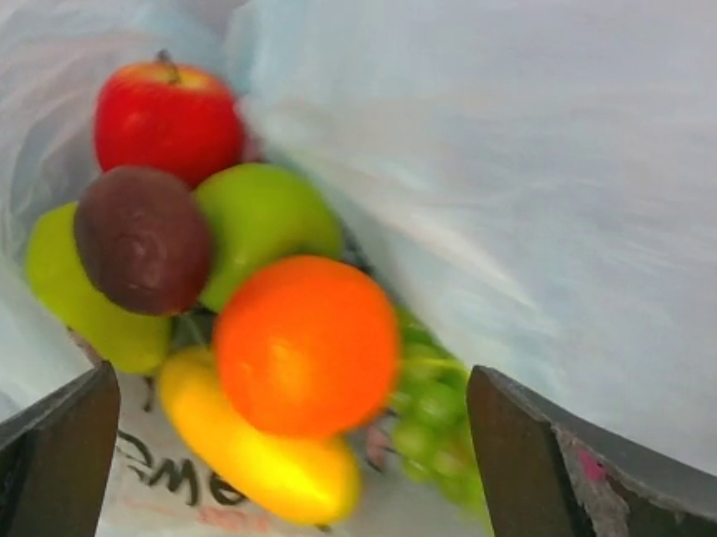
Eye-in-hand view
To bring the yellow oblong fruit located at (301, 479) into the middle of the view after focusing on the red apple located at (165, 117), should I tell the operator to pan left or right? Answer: Right
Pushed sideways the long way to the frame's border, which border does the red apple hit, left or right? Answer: Right
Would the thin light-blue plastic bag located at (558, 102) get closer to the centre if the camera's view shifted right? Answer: Yes
